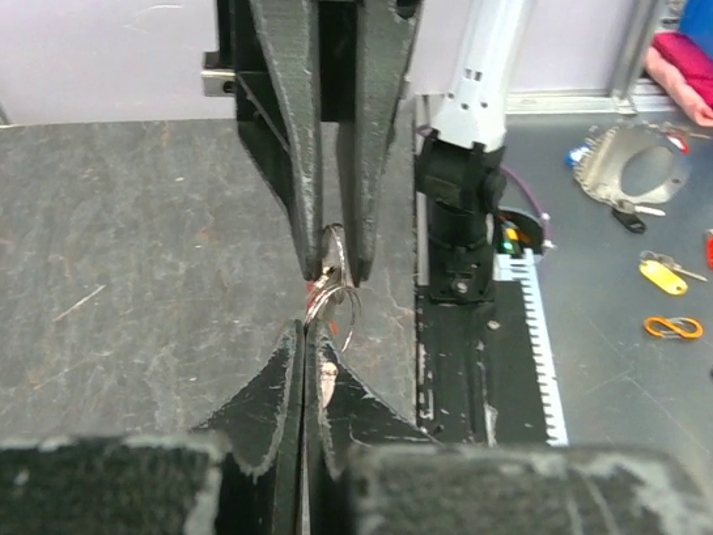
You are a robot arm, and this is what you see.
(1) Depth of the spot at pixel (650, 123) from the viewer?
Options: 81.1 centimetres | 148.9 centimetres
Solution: 81.1 centimetres
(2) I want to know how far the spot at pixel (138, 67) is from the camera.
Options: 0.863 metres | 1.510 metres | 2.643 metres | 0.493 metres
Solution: 0.863 metres
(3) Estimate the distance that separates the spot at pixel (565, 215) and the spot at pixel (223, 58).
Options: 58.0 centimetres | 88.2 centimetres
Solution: 58.0 centimetres
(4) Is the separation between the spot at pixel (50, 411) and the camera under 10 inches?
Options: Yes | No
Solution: No
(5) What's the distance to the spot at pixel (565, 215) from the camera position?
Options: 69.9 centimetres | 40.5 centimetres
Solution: 69.9 centimetres
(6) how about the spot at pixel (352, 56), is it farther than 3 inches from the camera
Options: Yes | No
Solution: Yes
